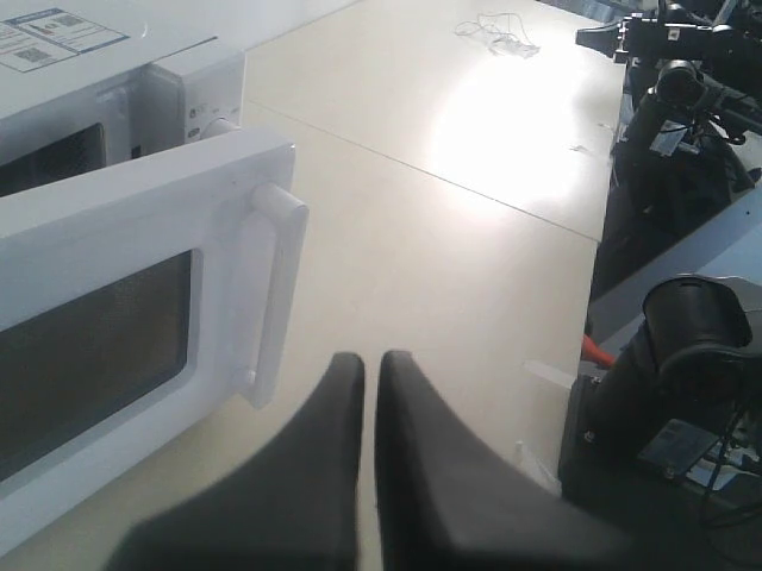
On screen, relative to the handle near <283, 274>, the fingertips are lower.
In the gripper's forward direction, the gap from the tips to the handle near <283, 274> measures 25.4 centimetres.
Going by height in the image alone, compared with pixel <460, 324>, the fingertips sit lower.
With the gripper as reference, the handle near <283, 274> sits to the left.
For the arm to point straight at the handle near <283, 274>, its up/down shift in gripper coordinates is 7.2 centimetres down.
